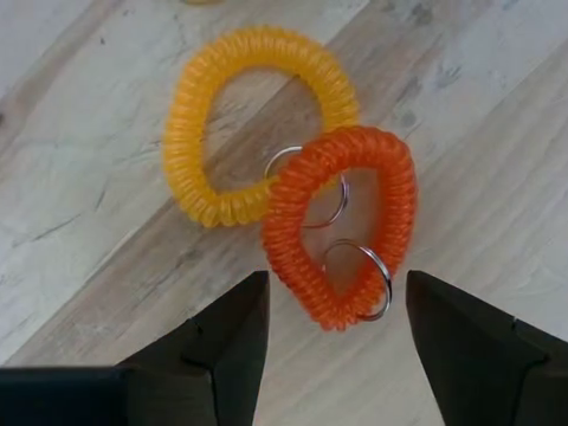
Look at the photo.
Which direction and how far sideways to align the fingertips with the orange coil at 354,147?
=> 0.3 centimetres to the right
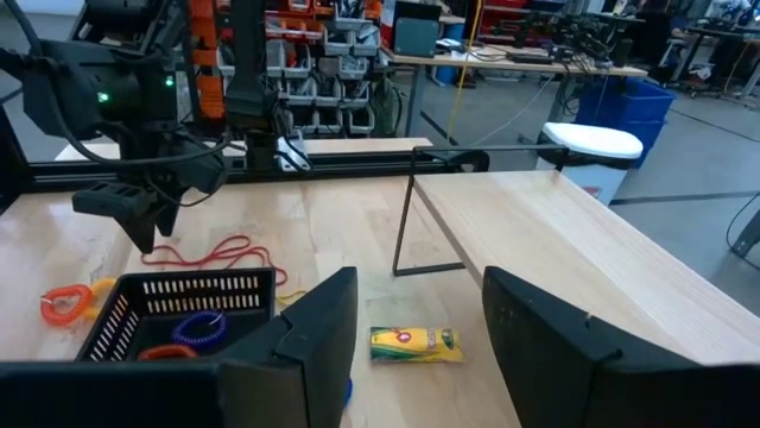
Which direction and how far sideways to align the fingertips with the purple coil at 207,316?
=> 19.9 centimetres to the left
